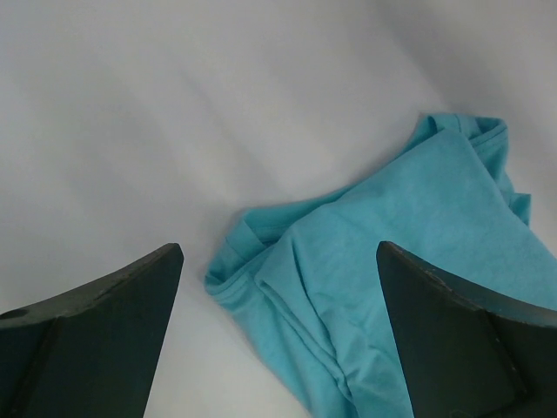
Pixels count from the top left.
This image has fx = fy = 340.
Of the point at (115,199) and the point at (410,312), which is a longer way from the camera?
The point at (115,199).
Of the point at (82,65) and the point at (426,369), which has the smaller depth?
The point at (426,369).
I need to know: is the point at (139,315) over 7.8 inches from the camera? Return a boolean.
False
how far away is the point at (18,299) from the camera in this shot
Answer in inches. A rough figure will do.
8 inches.
